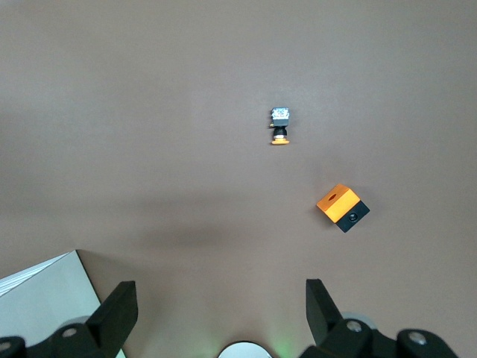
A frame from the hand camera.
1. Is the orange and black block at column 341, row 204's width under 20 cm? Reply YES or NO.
YES
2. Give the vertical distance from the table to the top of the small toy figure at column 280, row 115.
2.9 cm
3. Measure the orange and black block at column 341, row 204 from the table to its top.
7.5 cm
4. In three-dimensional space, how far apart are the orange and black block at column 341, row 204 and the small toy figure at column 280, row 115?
22.6 cm
